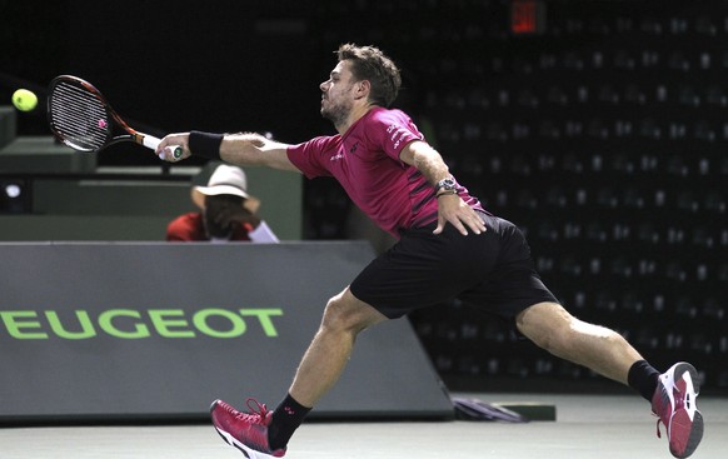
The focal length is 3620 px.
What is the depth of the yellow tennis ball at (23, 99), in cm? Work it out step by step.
Endpoints: (11, 100), (38, 100)
Actual size ≈ 11.8 cm
Size in pixels = 38 − 11 = 27 px
Depth = focal length × actual size / size in pixels = 3620 × 11.8 / 27 = 1582.1 cm
